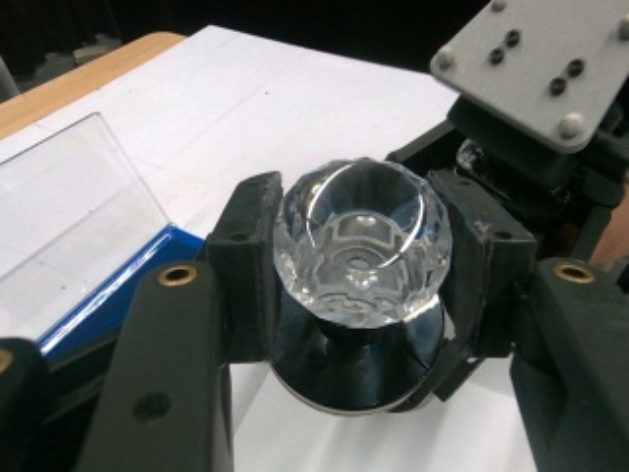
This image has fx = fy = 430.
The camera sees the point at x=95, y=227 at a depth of 269 millimetres.
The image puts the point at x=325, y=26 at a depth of 1060 millimetres.
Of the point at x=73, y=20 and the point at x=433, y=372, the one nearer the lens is the point at x=433, y=372.
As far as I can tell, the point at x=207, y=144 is 393 millimetres from the camera.
